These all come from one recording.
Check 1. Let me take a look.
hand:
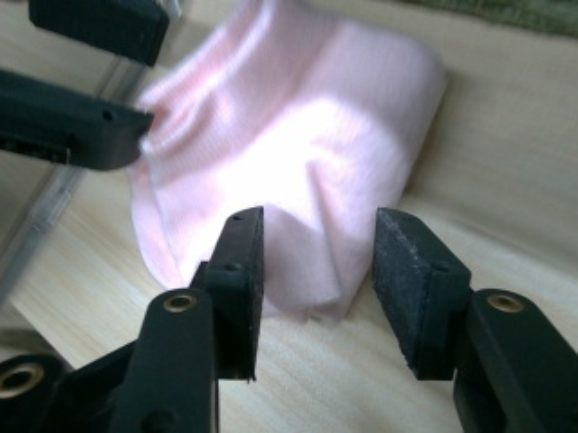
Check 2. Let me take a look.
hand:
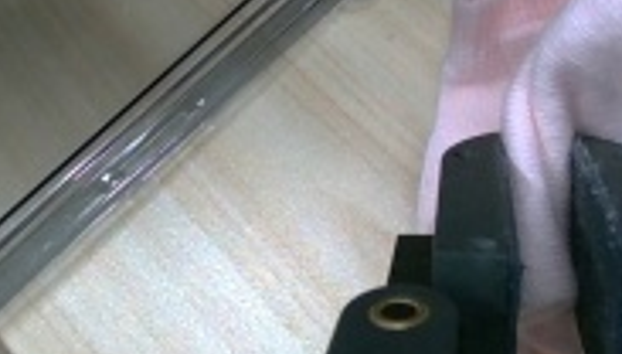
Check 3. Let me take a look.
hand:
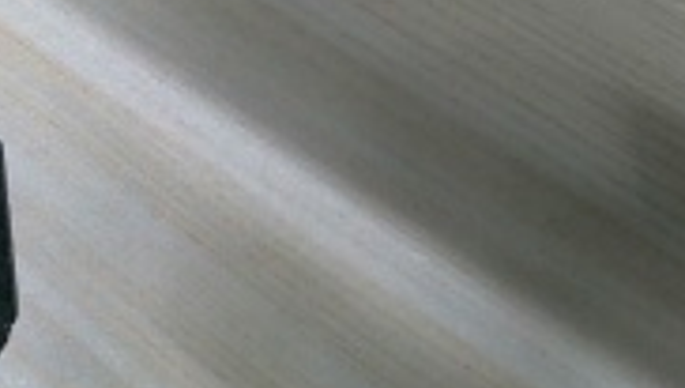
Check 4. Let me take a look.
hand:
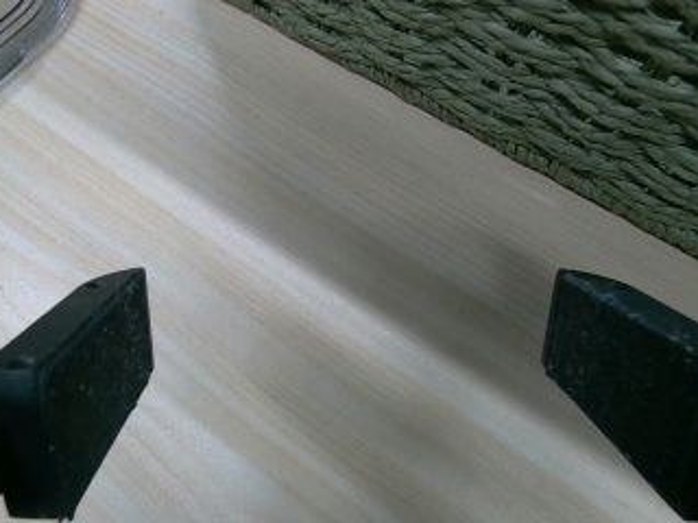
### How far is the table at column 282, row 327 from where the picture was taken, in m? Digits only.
0.134

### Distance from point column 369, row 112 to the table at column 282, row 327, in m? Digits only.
0.072

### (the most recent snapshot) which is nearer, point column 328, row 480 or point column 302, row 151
point column 328, row 480

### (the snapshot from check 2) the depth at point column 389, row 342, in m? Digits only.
0.060

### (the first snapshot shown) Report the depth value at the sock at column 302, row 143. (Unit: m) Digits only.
0.109

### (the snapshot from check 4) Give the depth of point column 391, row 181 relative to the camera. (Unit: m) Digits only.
0.145

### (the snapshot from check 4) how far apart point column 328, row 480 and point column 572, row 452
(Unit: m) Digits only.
0.064

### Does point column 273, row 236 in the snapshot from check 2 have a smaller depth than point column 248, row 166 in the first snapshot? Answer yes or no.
No.

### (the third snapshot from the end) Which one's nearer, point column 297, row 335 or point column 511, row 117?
point column 511, row 117

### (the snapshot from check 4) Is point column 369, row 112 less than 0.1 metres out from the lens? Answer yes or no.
No.

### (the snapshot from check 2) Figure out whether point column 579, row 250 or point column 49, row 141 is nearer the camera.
point column 579, row 250

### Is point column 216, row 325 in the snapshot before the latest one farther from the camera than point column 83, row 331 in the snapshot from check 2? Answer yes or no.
No.

